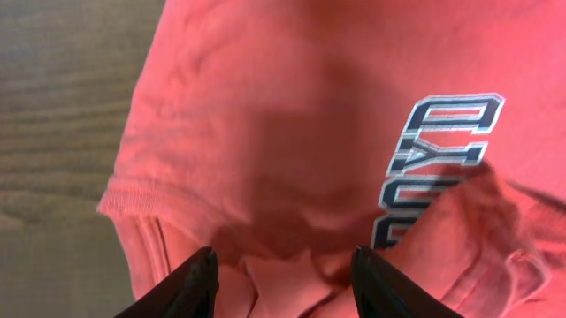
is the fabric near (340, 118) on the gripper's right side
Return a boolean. True
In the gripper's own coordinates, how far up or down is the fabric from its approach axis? Up: 2.3 centimetres.
